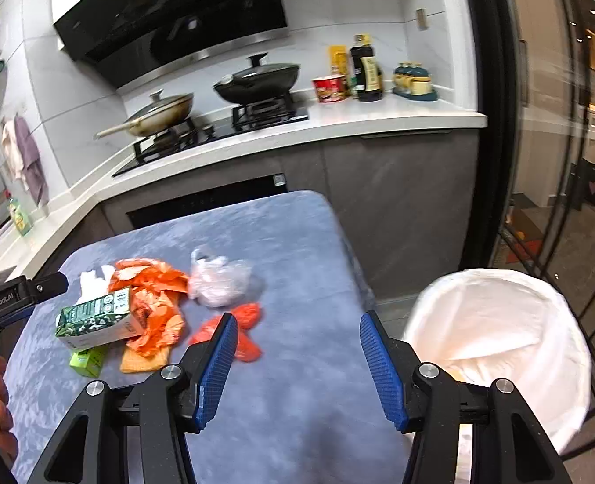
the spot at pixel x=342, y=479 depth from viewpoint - 15.2cm.
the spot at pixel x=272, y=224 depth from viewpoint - 45.8cm.
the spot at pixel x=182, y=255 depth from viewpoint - 43.4cm.
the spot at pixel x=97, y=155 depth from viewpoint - 91.7cm.
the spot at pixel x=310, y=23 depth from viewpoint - 91.9cm.
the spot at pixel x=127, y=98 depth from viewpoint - 107.1cm.
